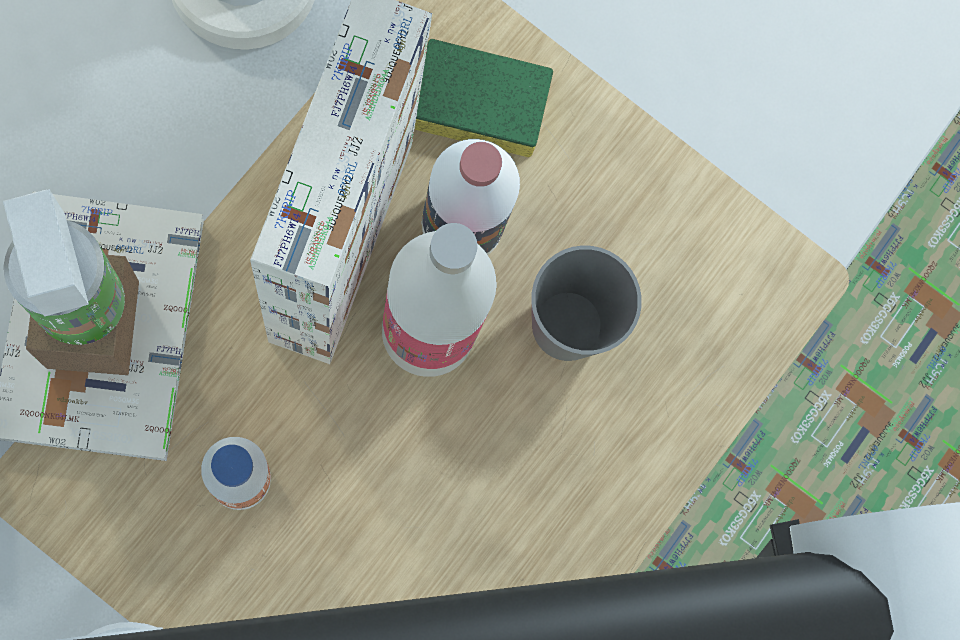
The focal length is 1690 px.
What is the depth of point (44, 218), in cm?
106.7
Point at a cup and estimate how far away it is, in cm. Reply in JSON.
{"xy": [584, 303], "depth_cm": 138.6}
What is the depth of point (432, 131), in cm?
139.8
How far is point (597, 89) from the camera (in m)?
1.43
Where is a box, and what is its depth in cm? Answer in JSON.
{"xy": [45, 252], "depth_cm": 106.3}
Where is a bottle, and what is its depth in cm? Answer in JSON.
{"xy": [437, 300], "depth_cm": 115.1}
